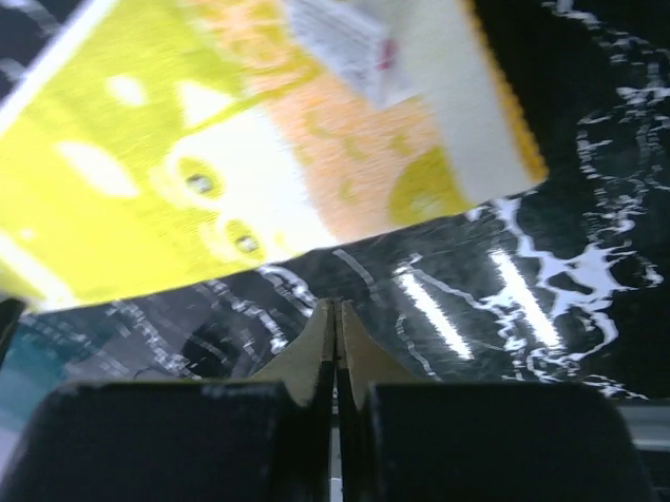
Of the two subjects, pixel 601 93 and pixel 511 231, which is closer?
pixel 601 93

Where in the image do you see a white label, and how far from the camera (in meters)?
(341, 39), 0.106 meters

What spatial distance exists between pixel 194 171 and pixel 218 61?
56 mm

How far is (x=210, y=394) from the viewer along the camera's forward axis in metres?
0.034

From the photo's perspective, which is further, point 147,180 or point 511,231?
point 147,180

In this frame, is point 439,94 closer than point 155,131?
Yes

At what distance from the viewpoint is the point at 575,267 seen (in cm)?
15.6

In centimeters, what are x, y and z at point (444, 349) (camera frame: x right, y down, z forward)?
(6.0, 5.4, 22.6)

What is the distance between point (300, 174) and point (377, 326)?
4.31 inches

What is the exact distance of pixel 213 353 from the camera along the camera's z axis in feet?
1.127

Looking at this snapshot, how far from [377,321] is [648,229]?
0.131 meters

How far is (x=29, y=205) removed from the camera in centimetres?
25.4

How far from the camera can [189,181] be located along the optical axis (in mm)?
187

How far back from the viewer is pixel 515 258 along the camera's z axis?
0.537ft

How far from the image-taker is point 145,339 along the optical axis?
14.71 inches

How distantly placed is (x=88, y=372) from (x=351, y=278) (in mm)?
494

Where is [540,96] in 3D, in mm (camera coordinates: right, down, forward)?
(59, -45, 118)

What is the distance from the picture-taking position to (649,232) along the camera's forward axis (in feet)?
0.447
